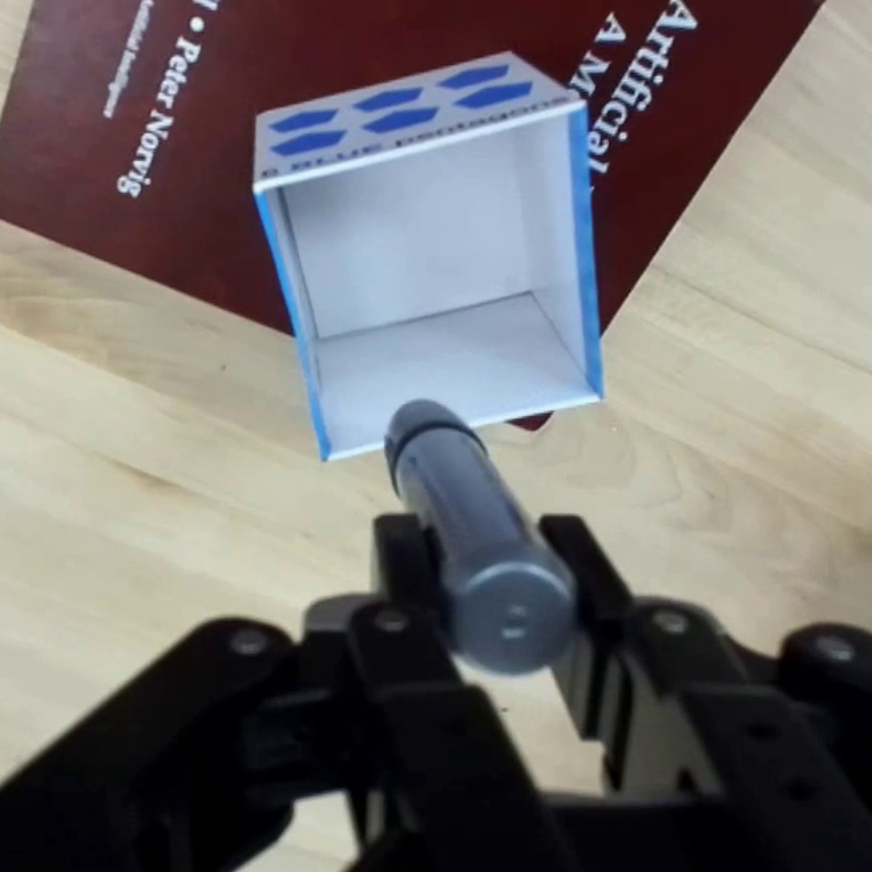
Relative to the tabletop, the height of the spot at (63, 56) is 37 mm.
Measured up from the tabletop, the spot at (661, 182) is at 38 mm.
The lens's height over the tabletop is 397 mm.
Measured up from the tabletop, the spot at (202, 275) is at 37 mm.
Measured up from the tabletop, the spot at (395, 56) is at 38 mm.
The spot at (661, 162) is 39 mm above the tabletop.
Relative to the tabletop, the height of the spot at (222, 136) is 37 mm.
